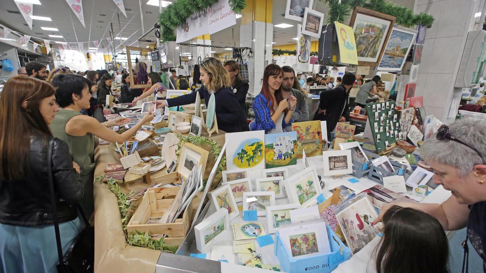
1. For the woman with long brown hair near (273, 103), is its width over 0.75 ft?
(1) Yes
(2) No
1
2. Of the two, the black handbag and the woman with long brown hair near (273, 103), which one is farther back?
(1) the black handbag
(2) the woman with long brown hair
2
